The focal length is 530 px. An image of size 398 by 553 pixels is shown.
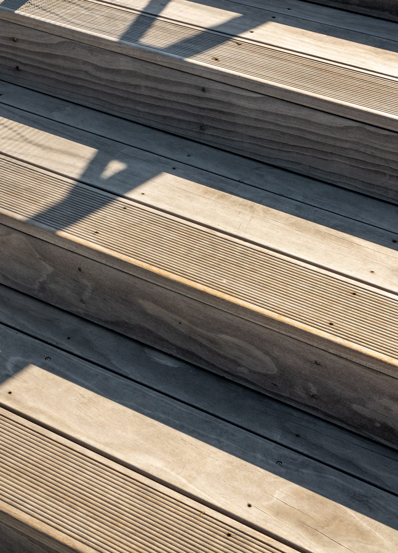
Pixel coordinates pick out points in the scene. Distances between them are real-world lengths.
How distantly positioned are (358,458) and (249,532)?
294mm

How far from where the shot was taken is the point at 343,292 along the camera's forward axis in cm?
121

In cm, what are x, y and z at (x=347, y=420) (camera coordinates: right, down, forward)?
(33, 33, 120)

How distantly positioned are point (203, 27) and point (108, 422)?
122 cm

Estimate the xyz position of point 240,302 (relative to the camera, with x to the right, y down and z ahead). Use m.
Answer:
(0.09, 0.06, 1.16)

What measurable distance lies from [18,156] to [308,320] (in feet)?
3.05

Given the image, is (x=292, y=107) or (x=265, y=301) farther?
(x=292, y=107)

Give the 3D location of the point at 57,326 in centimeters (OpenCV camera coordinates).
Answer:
(-37, 13, 138)

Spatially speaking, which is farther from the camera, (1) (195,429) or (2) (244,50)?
(2) (244,50)

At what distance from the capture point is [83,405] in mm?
1220

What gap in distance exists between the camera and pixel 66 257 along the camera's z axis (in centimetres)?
131

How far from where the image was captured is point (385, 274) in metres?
1.25

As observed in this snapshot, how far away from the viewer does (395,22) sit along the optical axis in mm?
1762

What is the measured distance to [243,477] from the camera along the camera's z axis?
111 cm

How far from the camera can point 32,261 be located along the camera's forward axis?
1.38m

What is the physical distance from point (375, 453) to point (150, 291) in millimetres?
620

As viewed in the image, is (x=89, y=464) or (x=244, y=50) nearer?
(x=89, y=464)

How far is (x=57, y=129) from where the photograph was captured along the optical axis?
1.61 m

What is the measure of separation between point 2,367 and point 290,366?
27.2 inches

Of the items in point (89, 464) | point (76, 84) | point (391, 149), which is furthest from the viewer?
point (76, 84)

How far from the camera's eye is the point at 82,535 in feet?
3.32

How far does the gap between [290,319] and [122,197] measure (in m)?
0.56

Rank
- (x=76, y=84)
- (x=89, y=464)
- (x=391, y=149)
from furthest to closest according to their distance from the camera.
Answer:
(x=76, y=84)
(x=391, y=149)
(x=89, y=464)
